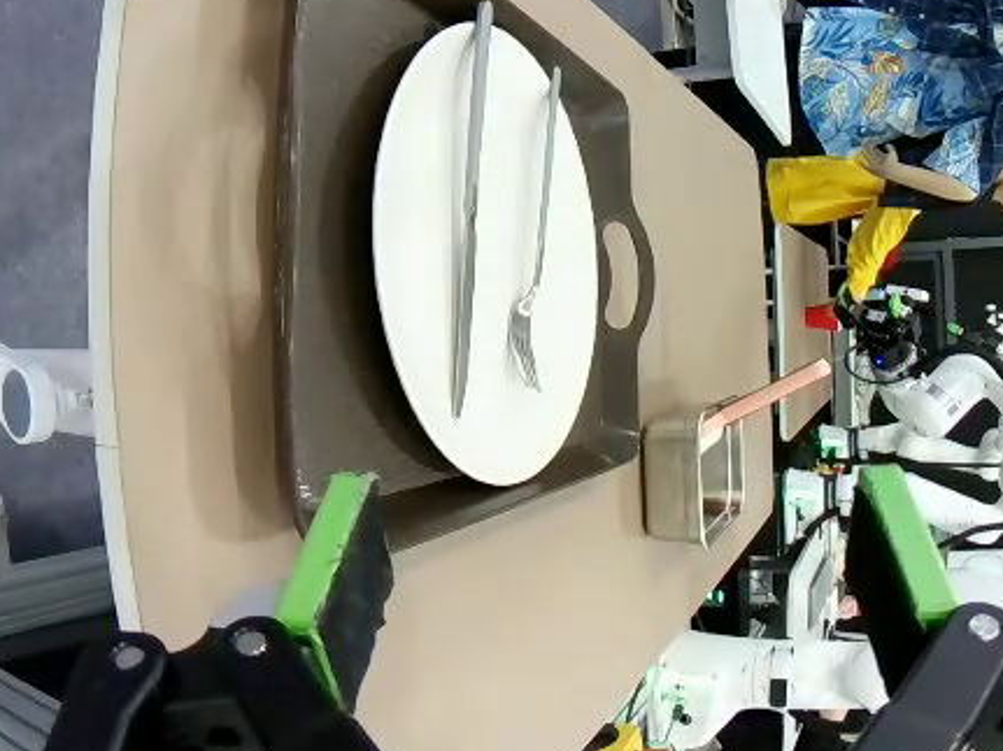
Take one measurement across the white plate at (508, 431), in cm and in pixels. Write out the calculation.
Real size ~ 19.6 cm
Edges: (485, 112), (485, 482)
Size in pixels = 482 - 112 = 370 px
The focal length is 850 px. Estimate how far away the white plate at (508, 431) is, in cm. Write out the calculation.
Distance from the camera = focal length * real size / size in pixels = 850 * 19.6 / 370 = 45.0 cm
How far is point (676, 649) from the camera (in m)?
1.175
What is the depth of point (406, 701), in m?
0.377
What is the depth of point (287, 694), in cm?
8.6
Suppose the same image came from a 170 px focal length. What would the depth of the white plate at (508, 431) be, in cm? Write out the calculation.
Distance from the camera = focal length * real size / size in pixels = 170 * 19.6 / 370 = 9.0 cm
